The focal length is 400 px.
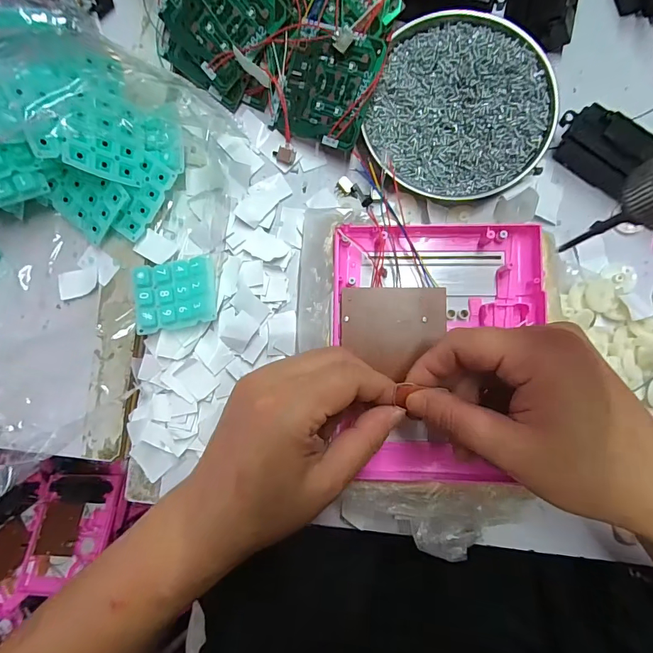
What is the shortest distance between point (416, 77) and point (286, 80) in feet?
0.314

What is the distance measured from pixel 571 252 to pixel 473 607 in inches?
10.95

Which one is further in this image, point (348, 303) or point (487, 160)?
point (487, 160)

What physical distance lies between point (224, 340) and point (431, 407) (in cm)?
16.2

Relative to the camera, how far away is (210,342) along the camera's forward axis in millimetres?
297

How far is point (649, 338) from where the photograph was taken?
27.5 centimetres

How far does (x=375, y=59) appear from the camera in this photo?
270 millimetres

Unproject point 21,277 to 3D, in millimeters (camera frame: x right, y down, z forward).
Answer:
(-232, -37, 302)

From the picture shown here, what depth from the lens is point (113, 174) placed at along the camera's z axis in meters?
0.272

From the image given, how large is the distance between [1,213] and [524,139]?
39.4cm

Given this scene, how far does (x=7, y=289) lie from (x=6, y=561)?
0.580 m

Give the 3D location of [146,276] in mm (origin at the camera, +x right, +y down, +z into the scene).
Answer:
(-127, -35, 281)

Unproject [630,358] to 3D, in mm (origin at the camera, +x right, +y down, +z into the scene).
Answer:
(212, 23, 277)

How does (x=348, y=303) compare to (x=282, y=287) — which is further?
(x=282, y=287)

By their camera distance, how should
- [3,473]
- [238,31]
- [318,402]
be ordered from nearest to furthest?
[318,402] < [3,473] < [238,31]

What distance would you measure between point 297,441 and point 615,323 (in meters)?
0.249

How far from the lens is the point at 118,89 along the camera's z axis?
11.08 inches

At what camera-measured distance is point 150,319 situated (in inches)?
10.80

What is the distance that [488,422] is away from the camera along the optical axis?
0.599ft

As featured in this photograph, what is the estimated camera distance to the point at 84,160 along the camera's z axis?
256 millimetres

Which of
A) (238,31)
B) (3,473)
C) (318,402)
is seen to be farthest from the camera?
(238,31)

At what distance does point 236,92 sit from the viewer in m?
0.304
